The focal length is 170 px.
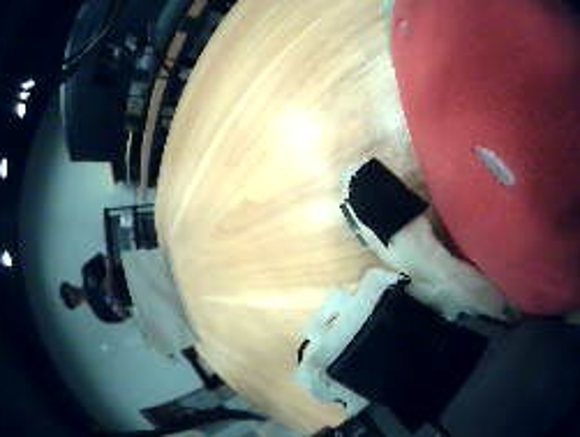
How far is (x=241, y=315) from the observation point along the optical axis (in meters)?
0.19

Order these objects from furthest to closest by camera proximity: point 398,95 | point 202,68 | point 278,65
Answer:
point 202,68
point 278,65
point 398,95

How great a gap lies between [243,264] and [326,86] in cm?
15.0

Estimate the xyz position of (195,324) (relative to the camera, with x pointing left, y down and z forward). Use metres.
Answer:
(0.301, 0.329, 0.469)

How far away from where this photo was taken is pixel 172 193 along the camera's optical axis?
372 mm

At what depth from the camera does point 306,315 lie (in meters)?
0.11

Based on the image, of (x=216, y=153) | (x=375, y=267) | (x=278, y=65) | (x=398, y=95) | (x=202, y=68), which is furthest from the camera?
(x=202, y=68)

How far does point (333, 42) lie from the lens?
6.5 centimetres

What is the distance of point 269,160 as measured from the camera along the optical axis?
0.11m

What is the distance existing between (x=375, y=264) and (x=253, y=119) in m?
0.13

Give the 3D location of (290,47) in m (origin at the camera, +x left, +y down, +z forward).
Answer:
(0.006, -0.117, 0.087)

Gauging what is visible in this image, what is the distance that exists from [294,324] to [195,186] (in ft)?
0.70

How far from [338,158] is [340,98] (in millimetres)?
31

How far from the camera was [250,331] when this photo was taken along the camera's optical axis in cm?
18.1

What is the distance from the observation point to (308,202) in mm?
94

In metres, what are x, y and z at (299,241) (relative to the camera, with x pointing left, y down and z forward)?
(-0.005, 0.014, 0.104)

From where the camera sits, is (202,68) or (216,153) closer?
(216,153)

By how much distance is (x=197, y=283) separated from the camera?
0.30m

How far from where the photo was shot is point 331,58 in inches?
2.71

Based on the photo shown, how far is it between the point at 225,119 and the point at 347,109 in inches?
5.22

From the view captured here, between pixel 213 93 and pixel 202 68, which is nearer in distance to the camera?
pixel 213 93

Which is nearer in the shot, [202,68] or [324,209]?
[324,209]

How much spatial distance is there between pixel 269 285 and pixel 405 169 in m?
0.12
